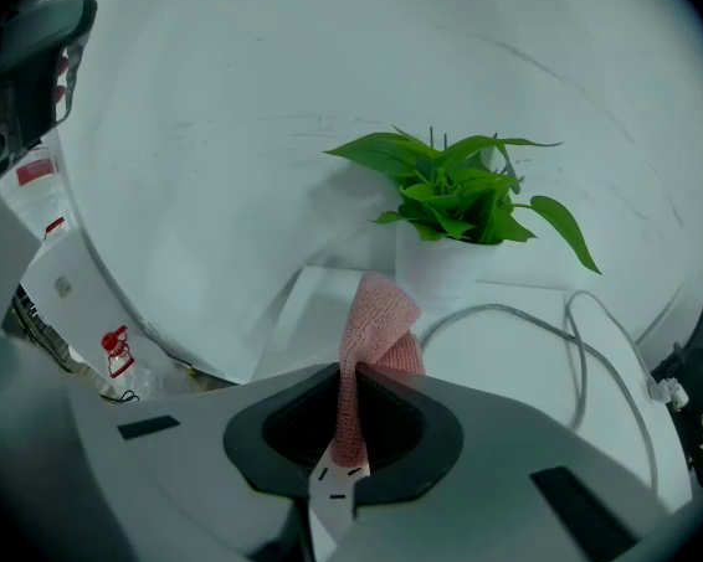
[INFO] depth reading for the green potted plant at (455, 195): 4.4 inches
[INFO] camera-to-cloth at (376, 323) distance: 4.6 inches
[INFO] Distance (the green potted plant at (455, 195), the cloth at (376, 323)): 4.0 inches
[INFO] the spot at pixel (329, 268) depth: 10.5 inches
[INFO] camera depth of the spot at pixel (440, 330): 7.3 inches
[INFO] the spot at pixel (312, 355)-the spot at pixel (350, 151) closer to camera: The spot at pixel (350, 151)
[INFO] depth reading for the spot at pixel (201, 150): 7.2 inches
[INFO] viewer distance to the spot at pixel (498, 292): 9.2 inches
